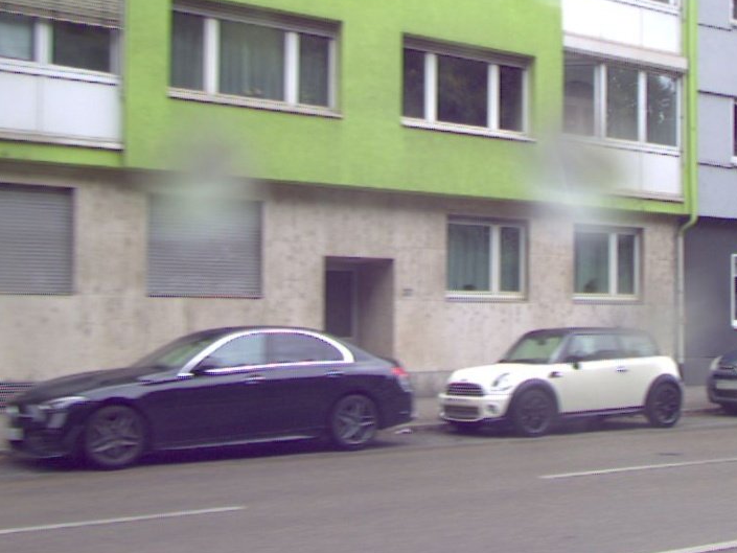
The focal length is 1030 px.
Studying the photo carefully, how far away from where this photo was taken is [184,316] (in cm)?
1594

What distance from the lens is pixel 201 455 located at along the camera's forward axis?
1199cm

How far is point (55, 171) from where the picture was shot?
1502 centimetres

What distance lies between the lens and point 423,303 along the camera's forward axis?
716 inches

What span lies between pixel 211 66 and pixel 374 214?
3649 millimetres

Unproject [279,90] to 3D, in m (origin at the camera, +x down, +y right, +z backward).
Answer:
(-2.87, -1.43, -16.69)

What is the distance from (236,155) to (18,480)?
22.9ft

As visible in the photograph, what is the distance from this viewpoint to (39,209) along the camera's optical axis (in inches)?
591

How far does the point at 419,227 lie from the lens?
18.2 meters

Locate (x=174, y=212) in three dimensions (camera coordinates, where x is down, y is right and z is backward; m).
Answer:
(-0.94, -2.99, -16.04)

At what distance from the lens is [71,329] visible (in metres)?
15.1

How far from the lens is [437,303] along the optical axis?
18327mm

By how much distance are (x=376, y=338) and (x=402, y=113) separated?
385 centimetres

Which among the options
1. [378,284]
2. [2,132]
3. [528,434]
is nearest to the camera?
[528,434]

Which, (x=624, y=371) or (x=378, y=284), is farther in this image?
(x=378, y=284)

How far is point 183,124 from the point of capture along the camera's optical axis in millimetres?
15587

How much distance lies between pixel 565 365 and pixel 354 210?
16.8 ft

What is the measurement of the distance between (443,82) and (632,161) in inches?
178

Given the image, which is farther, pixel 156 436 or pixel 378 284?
pixel 378 284

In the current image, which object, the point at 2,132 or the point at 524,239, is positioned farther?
the point at 524,239

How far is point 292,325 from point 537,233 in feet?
17.9

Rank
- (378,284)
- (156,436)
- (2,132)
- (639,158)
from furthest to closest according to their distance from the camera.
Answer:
(639,158) → (378,284) → (2,132) → (156,436)

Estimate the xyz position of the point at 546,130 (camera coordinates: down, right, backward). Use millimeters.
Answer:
(-2635, 3342, -19222)
